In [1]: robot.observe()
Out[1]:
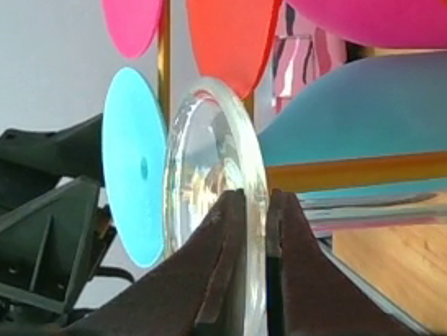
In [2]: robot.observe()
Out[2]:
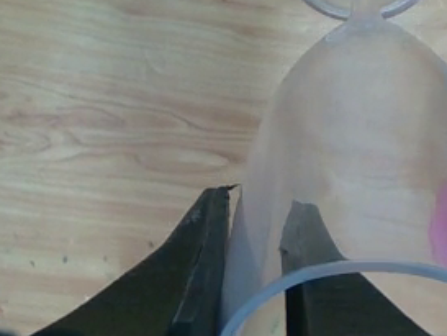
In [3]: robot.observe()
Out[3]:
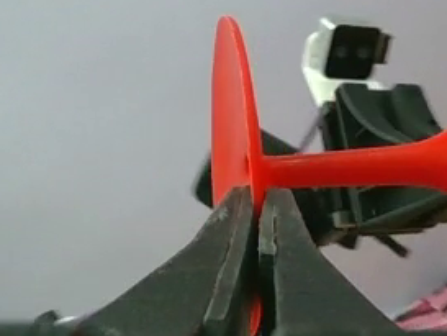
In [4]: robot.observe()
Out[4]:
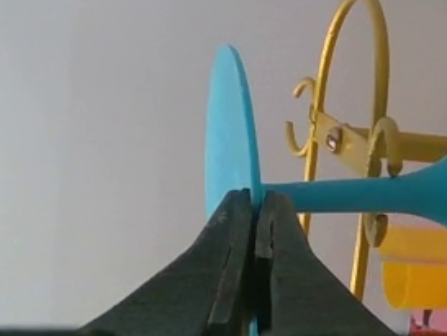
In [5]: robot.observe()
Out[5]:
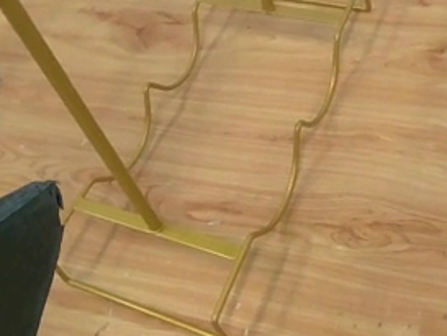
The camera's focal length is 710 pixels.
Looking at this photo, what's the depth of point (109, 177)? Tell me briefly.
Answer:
Looks like 63.3 cm.
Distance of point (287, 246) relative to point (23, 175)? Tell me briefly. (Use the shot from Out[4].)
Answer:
81.3 cm or so.
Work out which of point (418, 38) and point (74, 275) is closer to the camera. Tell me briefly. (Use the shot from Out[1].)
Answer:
That's point (418, 38).
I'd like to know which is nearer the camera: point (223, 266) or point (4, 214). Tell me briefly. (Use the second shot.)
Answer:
point (223, 266)
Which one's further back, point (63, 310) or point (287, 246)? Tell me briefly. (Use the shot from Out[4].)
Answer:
The farther one is point (63, 310).
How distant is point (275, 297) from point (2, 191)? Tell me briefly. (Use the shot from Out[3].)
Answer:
I get 85.1 cm.
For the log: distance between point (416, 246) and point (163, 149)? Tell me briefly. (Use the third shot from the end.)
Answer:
About 39.6 cm.
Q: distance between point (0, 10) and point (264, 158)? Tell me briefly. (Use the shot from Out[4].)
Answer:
~36.4 cm
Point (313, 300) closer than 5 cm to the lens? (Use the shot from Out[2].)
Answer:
nope
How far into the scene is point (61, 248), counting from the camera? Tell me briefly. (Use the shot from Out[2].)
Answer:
The camera is 36.7 cm from point (61, 248).
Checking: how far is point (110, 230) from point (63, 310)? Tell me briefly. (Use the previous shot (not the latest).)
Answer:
That's roughly 11.5 cm.
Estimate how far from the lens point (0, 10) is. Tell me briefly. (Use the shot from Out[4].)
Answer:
It's about 85.0 cm away.
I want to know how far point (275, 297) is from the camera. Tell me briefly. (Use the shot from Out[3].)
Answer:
8.9 cm, roughly.
